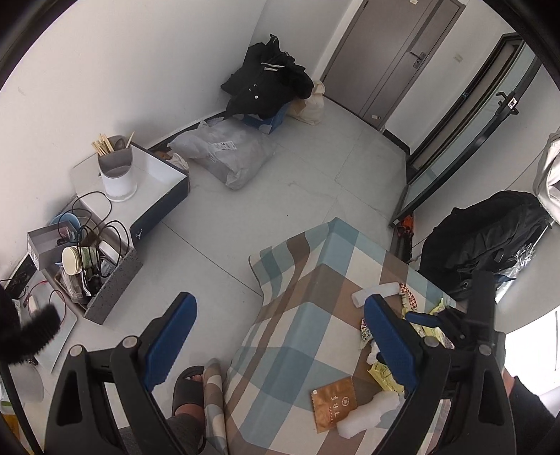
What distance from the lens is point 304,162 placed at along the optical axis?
1181 mm

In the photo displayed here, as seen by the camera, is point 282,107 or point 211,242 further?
point 282,107

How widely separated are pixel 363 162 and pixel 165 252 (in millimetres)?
1396

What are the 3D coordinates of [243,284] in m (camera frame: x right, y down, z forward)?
(-0.118, 0.184, 0.689)

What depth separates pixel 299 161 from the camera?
116.8 cm

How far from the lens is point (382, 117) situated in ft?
6.510

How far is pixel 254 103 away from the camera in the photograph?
2.640ft

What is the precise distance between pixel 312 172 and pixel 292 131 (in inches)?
15.56

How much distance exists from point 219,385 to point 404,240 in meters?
1.082

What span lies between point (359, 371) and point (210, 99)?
1159 millimetres

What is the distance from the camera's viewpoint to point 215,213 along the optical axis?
0.797 meters

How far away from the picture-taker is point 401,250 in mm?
999

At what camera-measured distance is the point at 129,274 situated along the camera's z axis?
0.526 m

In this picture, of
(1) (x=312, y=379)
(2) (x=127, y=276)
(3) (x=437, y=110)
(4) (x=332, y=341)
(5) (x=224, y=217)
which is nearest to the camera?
(1) (x=312, y=379)

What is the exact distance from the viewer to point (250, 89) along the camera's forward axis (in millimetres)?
783

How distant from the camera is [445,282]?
0.482 meters

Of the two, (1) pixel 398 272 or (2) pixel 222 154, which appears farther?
(2) pixel 222 154

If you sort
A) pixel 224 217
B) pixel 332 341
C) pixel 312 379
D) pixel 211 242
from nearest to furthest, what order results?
pixel 312 379, pixel 332 341, pixel 211 242, pixel 224 217

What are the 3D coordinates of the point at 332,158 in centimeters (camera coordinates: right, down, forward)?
(32.9, -43.6, 131.3)

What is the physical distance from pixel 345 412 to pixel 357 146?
1.733 meters

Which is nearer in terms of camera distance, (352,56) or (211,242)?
(211,242)

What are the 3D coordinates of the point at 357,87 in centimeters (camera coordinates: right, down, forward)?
(82.3, -150.8, 189.7)

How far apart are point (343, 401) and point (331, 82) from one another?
2.595 m
